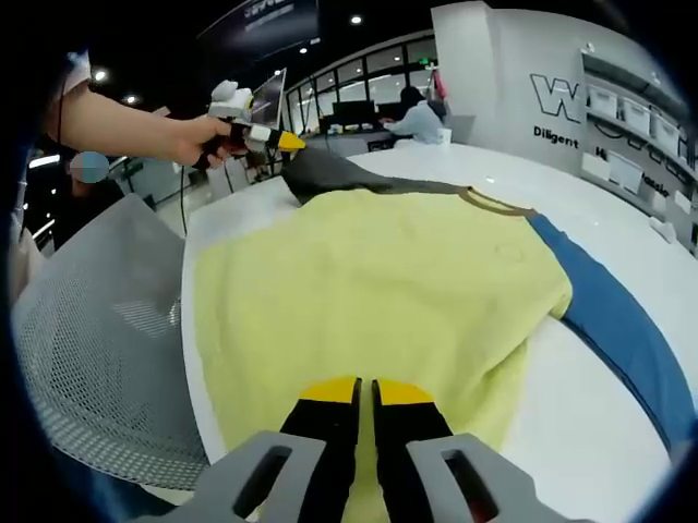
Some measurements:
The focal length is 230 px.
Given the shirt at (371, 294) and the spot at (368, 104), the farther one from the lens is the spot at (368, 104).
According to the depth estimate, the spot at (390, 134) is 2.021 m from the camera.
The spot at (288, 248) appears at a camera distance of 0.253 m.
